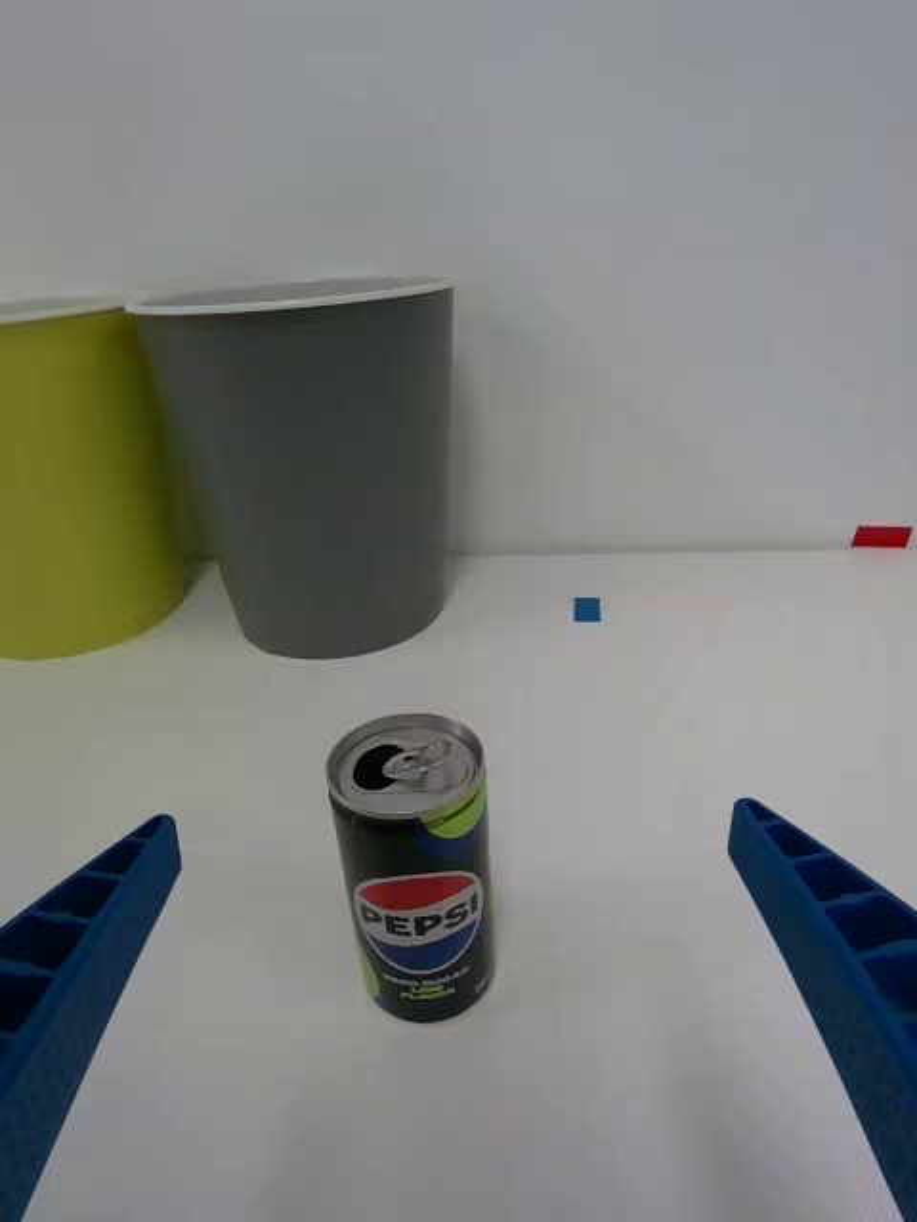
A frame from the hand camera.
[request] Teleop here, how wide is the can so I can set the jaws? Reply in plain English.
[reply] The real-world width of the can is close to 4.9 cm.
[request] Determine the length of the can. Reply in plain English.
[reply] The longest measurement of the can is around 11.2 cm.
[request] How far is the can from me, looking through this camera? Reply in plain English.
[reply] The distance from the camera to the can is 23.6 cm.
